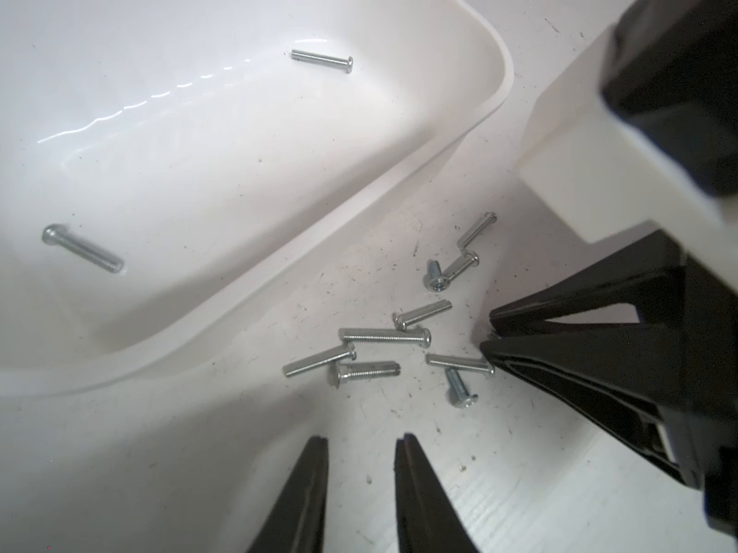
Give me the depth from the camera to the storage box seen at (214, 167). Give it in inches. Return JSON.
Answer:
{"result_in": 6.7}
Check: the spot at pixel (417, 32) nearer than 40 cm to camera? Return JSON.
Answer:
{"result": true}
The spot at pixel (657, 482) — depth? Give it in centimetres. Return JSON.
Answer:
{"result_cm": 15.7}
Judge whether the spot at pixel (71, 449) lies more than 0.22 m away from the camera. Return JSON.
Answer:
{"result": false}
